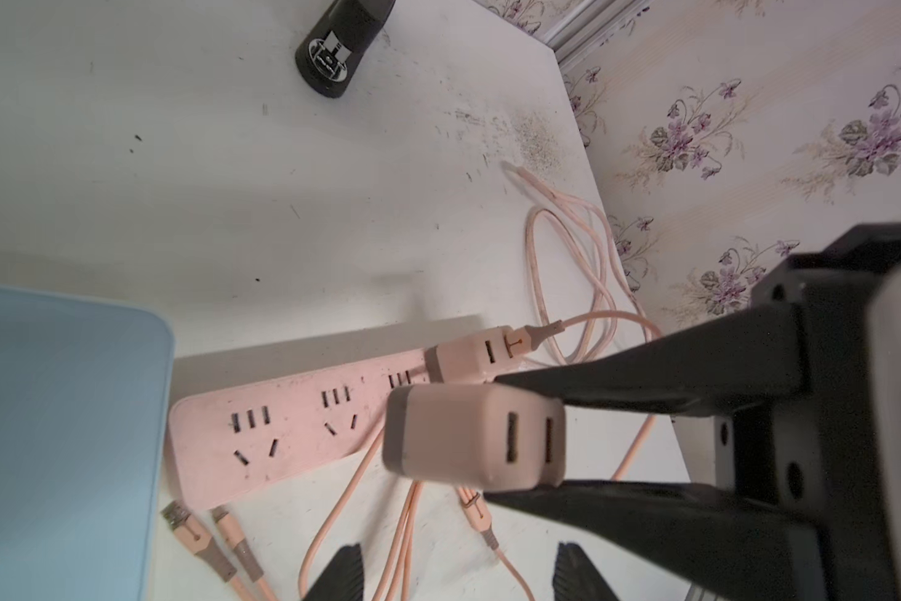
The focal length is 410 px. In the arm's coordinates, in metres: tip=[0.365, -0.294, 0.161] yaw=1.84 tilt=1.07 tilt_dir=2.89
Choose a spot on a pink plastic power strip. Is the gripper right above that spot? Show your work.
Pink plastic power strip: pixel (261, 441)
Going straight down, the gripper lands at: (253, 542)
Error right in the image ≈ -0.011 m
Error up in the image ≈ 0.039 m
Image right, in the arm's axes = (cos(yaw), sin(yaw)) = (cos(1.84), sin(1.84)) = (-0.266, 0.964)
Image up, in the arm's axes = (-sin(yaw), cos(yaw)) = (-0.964, -0.266)
Move = error right × image right + error up × image up = -0.011 × (-0.266, 0.964) + 0.039 × (-0.964, -0.266) = (-0.035, -0.021) m
Target = tip + move = (0.365, -0.294) + (-0.035, -0.021) = (0.330, -0.315) m
Length of the move = √((-0.035)² + (-0.021)²) = 0.041 m
Lined up (within 0.02 m)? 0.041 ≥ 0.02, so no
